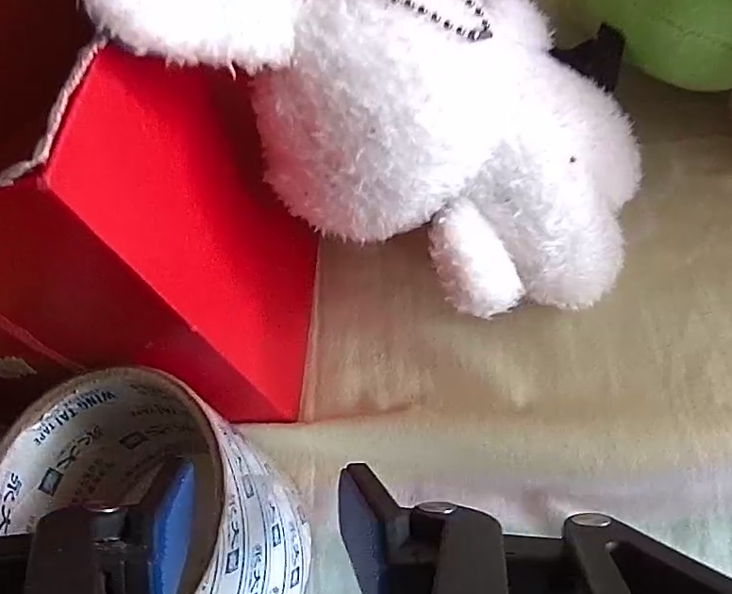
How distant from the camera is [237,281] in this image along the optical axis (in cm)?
19.7

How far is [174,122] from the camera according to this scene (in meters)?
0.169

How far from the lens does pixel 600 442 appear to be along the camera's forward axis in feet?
0.663

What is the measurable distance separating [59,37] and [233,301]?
0.741ft

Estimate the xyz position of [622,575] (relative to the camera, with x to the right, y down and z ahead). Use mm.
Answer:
(34, 35, 82)

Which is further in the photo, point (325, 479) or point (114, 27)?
point (325, 479)

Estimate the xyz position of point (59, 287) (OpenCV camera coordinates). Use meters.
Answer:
(-0.072, -0.003, 0.156)

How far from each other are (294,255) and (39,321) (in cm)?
9.6

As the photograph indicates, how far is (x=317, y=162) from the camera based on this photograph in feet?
0.576

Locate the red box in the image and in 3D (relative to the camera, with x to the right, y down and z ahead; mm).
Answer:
[154, 221], at (-49, -18, 159)

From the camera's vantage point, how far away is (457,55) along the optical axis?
0.161m

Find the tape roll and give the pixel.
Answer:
[257, 541]

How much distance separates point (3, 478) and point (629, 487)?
172 millimetres

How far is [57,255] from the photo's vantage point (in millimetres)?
144

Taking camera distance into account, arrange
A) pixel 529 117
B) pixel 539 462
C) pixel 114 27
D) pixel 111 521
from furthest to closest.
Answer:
1. pixel 539 462
2. pixel 529 117
3. pixel 114 27
4. pixel 111 521

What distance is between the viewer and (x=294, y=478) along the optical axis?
22.3cm

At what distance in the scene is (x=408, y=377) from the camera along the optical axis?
0.232 meters

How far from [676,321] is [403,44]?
4.95 inches

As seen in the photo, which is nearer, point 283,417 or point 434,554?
point 434,554

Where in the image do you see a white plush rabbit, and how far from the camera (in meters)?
(437,107), 0.163 meters
